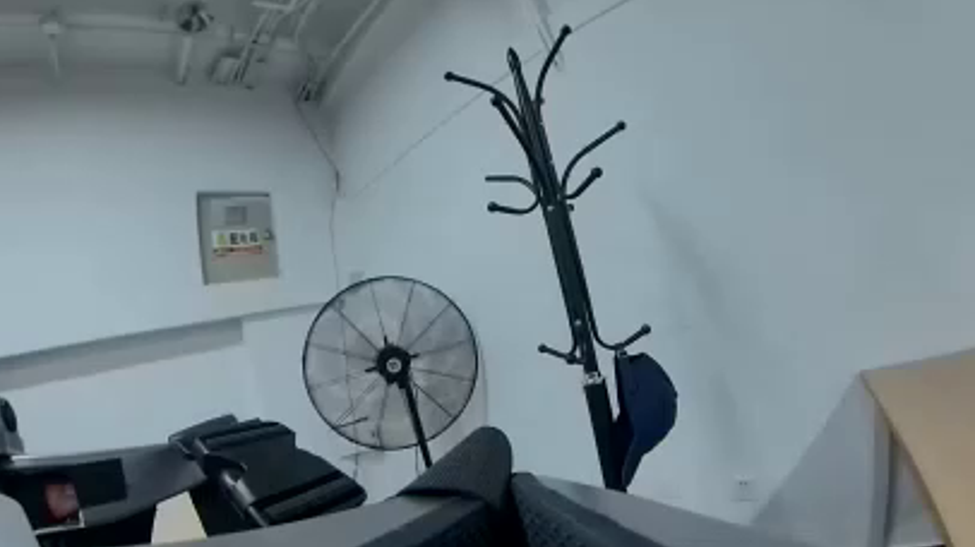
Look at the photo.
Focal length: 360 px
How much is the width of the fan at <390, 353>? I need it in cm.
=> 82.6
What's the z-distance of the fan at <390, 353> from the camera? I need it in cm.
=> 165.5
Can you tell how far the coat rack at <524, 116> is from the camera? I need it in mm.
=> 792
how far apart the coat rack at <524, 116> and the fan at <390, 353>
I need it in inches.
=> 49.3
